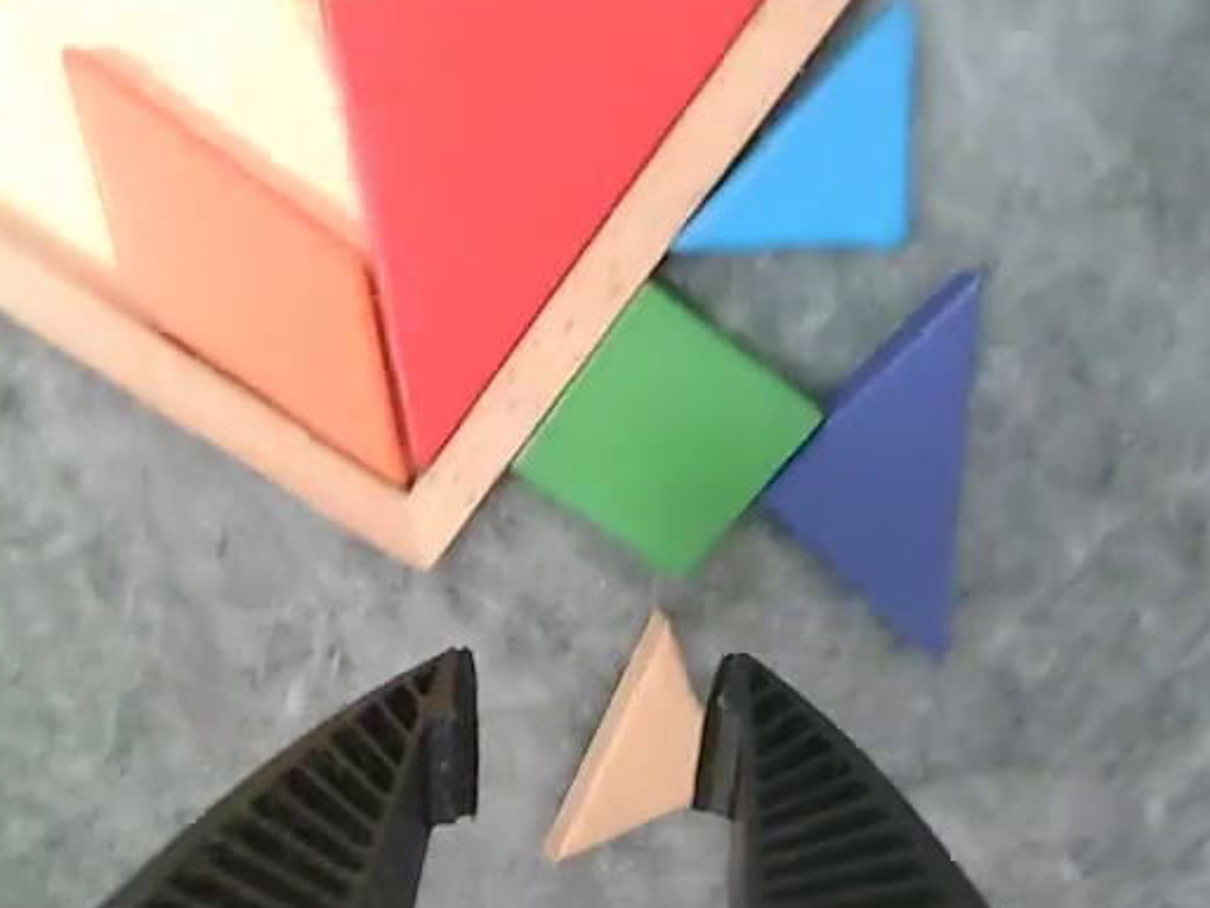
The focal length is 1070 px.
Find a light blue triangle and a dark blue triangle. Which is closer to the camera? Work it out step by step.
Light blue triangle: pixel (819, 154), depth ≈ 15.5 cm
Dark blue triangle: pixel (890, 461), depth ≈ 17.5 cm
Comparison: 15.5 < 17.5
Closer to the camera: light blue triangle
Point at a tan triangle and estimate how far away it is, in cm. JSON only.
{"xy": [635, 746], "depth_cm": 19.2}
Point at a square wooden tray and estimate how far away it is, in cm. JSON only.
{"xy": [531, 385], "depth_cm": 16.5}
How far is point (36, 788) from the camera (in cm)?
19.6
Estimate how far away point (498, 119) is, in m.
0.152
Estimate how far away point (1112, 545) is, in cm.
19.0
